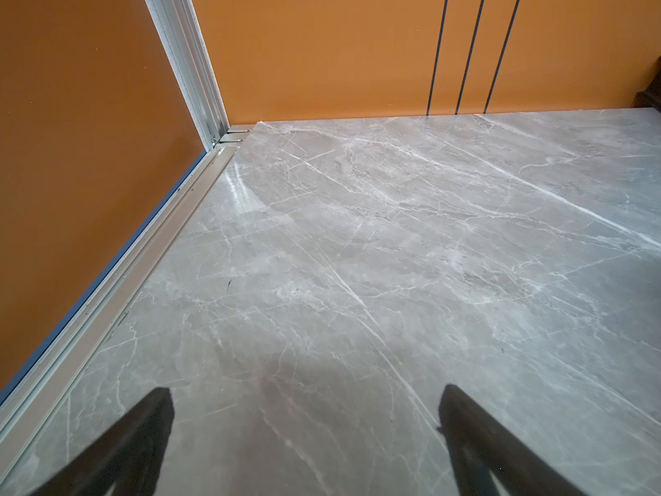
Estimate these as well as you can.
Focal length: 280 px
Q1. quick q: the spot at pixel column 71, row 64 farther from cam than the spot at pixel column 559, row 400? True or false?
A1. True

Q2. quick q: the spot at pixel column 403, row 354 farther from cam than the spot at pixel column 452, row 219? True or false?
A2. False

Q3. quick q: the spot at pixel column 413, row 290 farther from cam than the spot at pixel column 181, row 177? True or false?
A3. False

